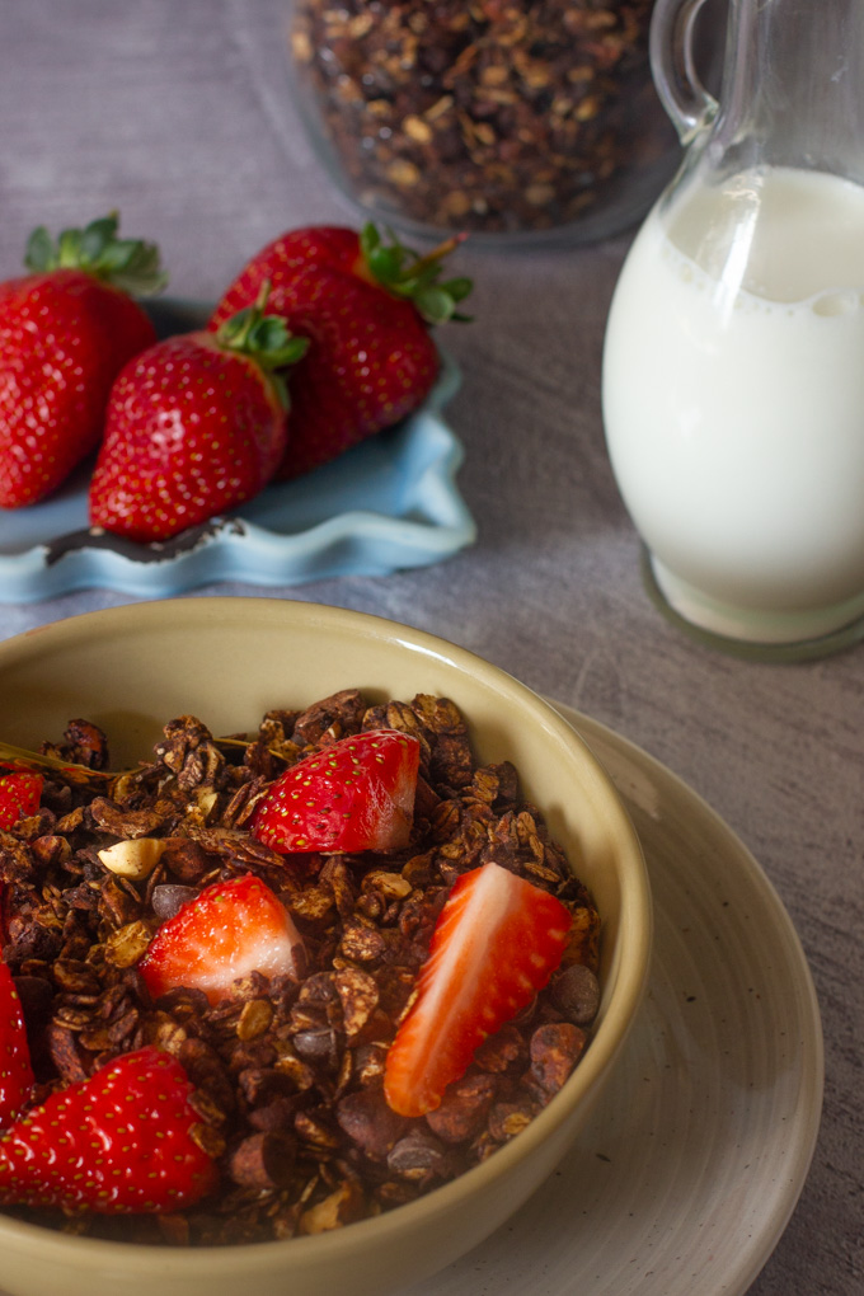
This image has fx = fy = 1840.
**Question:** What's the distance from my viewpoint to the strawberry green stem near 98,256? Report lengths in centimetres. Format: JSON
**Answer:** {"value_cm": 34}

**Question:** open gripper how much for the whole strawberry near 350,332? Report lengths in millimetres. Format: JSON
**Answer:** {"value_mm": 41}

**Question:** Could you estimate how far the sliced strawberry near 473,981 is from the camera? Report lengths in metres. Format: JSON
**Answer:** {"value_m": 0.23}

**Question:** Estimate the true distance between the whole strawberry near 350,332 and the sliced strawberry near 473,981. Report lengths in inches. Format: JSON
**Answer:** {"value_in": 6}

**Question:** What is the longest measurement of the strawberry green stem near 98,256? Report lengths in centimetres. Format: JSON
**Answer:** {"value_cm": 3}

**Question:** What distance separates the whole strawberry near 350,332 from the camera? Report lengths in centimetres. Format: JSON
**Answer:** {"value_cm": 33}

